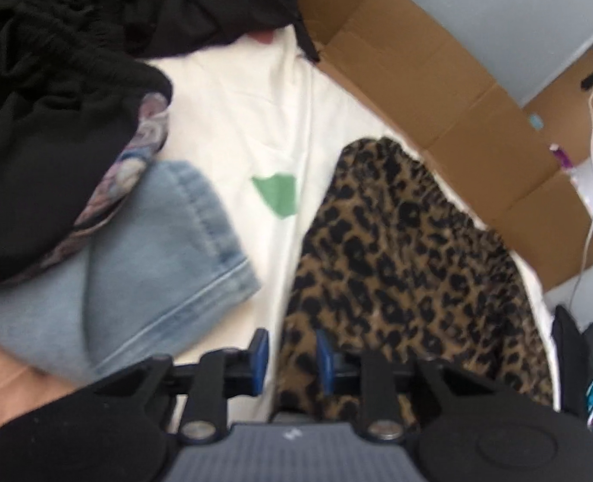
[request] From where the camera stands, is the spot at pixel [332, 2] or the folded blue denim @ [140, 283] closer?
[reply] folded blue denim @ [140, 283]
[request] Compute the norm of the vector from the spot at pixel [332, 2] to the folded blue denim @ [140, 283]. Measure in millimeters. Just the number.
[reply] 621
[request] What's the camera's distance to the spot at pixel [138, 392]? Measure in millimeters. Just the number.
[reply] 67
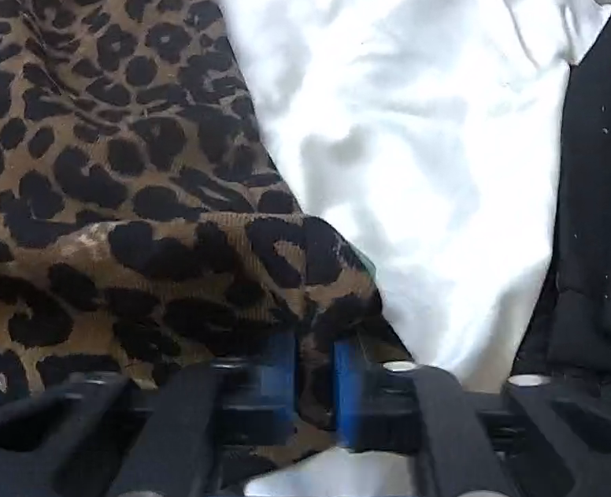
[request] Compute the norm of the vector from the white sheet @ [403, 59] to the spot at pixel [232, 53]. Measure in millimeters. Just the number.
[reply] 81
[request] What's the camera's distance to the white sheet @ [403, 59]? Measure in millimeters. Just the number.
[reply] 266
